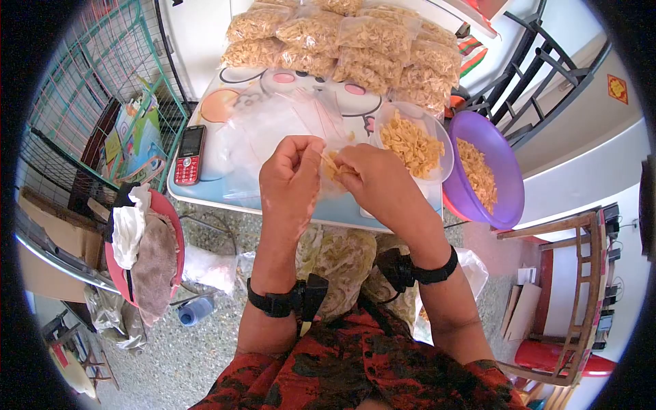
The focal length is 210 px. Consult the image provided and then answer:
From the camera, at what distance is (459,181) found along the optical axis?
0.438 m

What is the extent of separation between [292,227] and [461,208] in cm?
48.0

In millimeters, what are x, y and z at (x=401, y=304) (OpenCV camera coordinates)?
(142, 218, 408)

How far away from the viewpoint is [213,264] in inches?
26.03

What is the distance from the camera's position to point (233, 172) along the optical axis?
13.53 inches

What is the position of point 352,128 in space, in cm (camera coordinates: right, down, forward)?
(3.4, -16.1, 42.4)

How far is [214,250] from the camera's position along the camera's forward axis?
0.769 meters

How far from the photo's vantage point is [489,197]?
22.26 inches

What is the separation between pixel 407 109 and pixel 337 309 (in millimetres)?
483

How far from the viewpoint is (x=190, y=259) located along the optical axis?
62.9 cm

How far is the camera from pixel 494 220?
420 mm

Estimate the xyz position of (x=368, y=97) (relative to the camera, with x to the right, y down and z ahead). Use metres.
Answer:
(0.078, -0.261, 0.457)

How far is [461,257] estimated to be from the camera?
569 millimetres

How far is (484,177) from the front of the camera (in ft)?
1.774

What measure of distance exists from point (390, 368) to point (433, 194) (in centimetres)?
33.9
